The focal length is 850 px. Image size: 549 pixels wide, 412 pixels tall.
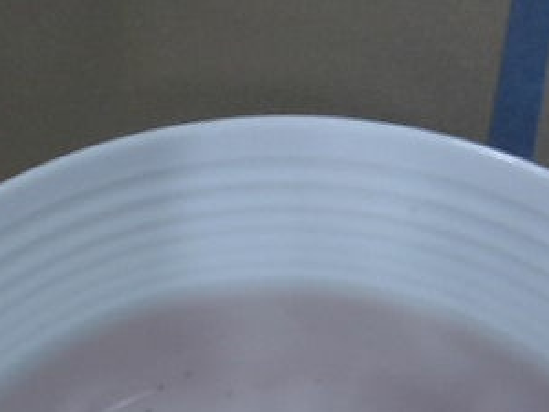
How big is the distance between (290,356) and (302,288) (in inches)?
0.60

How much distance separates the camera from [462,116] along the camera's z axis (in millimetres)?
186

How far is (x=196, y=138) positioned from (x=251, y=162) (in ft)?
0.034

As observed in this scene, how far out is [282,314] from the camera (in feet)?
0.509

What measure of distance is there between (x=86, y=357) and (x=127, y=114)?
57 mm

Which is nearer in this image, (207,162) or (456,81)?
(207,162)

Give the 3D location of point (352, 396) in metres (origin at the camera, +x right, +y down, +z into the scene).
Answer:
(0.015, 0.037, 0.163)

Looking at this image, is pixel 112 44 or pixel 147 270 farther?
pixel 112 44

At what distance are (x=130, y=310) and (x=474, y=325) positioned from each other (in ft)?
0.200

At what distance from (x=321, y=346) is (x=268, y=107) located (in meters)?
0.055

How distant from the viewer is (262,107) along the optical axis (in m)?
0.185

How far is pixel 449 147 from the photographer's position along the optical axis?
14.8 cm

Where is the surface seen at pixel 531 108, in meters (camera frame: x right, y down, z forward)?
(0.054, -0.020, 0.186)

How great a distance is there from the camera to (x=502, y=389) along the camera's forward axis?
0.155 metres

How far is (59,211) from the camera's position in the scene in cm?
14.6

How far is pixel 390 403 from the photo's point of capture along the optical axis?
0.163 m

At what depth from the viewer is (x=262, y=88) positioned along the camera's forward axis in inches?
7.29

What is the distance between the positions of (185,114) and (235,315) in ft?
0.167

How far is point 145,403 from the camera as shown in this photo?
0.527 ft

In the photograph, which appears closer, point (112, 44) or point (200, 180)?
point (200, 180)

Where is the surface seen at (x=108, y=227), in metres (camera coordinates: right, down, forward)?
(-0.029, 0.004, 0.147)
